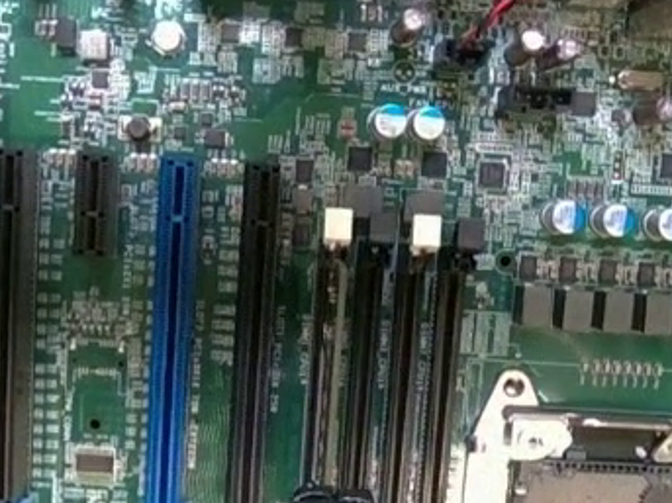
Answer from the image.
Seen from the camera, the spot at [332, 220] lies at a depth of 177 mm.
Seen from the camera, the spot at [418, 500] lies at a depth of 200 mm.
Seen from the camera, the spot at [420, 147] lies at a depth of 197 mm.
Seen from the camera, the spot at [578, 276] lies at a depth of 202 mm.
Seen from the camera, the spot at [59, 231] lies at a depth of 189 mm.
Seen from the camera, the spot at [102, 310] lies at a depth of 191 mm.
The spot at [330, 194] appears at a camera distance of 195 mm.
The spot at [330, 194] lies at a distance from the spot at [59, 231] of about 69 mm.
